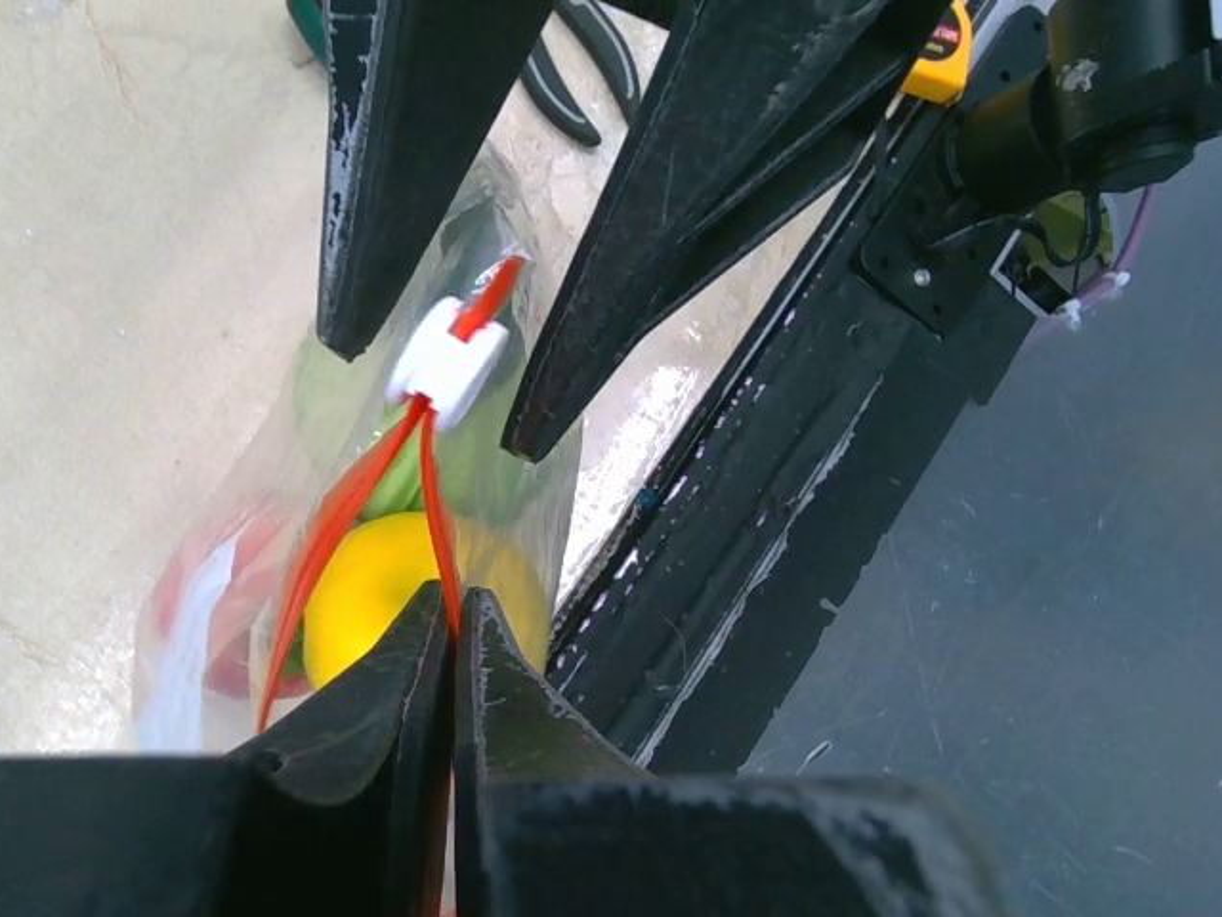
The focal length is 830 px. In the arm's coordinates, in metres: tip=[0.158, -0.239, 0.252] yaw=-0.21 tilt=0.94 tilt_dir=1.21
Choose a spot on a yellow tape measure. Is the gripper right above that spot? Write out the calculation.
Yellow tape measure: pixel (938, 77)
Going straight down, the gripper lands at: (381, 560)
Error right in the image ≈ 0.292 m
Error up in the image ≈ 0.260 m
Image right, in the arm's axes = (cos(yaw), sin(yaw)) = (cos(-0.21), sin(-0.21)) = (0.978, -0.208)
Image up, in the arm's axes = (-sin(yaw), cos(yaw)) = (0.208, 0.978)
Move = error right · image right + error up · image up = 0.292 · (0.978, -0.208) + 0.260 · (0.208, 0.978) = (0.340, 0.194) m
Target = tip + move = (0.158, -0.239) + (0.340, 0.194) = (0.498, -0.045) m
Distance to move = √(0.340² + 0.194²) = 0.391 m
Lined up (within 0.02 m)? 0.391 ≥ 0.02, so no
